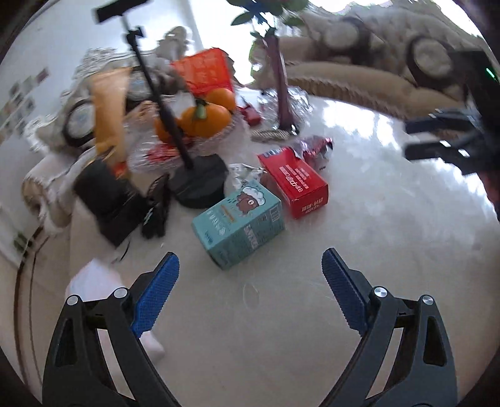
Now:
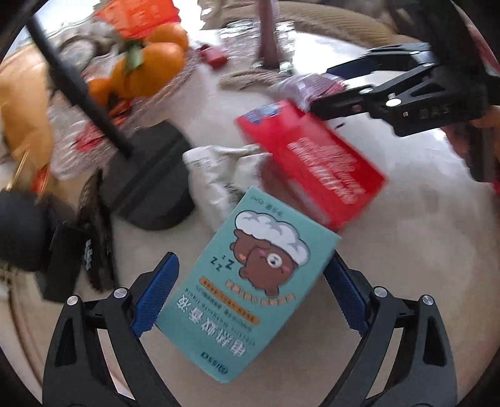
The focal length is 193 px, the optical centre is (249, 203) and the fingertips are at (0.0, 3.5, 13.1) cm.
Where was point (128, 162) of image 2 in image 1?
[189, 171]
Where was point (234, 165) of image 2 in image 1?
[248, 172]
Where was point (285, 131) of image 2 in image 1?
[281, 161]
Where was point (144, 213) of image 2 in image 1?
[194, 195]
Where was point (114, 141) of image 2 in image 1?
[183, 158]
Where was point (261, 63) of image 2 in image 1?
[279, 125]
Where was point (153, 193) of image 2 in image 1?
[201, 187]
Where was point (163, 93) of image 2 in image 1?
[216, 137]
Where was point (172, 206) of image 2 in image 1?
[211, 193]
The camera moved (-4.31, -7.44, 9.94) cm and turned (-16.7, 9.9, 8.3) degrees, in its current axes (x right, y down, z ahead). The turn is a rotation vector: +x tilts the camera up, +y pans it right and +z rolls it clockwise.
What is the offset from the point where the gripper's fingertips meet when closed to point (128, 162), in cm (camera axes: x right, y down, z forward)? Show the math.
Same point in image 1: (189, 171)
Lens distortion: too large to triangulate
Depth ≈ 15.2 cm
Right of the camera ≈ -11.3 cm
Down from the camera ≈ -3.8 cm
Offset = (right, down, depth) - fingertips = (-11.3, -3.8, 15.2) - (0.0, 3.5, 13.1) = (-11.3, -7.3, 2.1) cm
If I closed now, would that point be between the fingertips? no
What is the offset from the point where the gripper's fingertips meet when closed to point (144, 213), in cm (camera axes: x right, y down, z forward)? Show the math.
Same point in image 1: (194, 195)
Lens distortion: large, but it mostly cancels out here
Corrected for the turn = (194, 195) rotated by (16.7, -9.9, -8.3) degrees = (146, 146)
Shift in y = 146 - 213 = -67 px
Pixels from centre = 146 - 203 = -57 px
Depth = (focal length × move down - pixels from centre × move ahead) / shift = (193 × (-7.44) - (-57) × 9.94) / (-67) = (-1435.92 - (-566.58)) / (-67) = -869.34 / (-67) = 13.0 cm
Right of the camera ≈ -7.9 cm
Down from the camera ≈ 0.7 cm
Offset = (right, down, depth) - fingertips = (-7.9, 0.7, 13.0) - (0.0, 3.5, 13.1) = (-7.9, -2.8, -0.1) cm
If I closed now, would that point be between the fingertips? no
